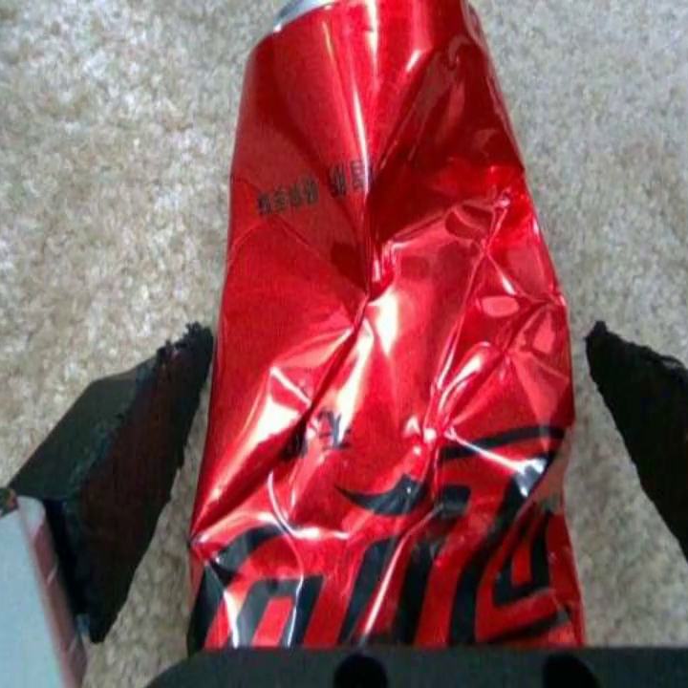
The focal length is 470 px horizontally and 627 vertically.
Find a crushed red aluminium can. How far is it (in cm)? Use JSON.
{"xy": [379, 495], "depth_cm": 9.0}
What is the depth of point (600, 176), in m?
0.15
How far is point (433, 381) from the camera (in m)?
0.10
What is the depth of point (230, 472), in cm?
9.0
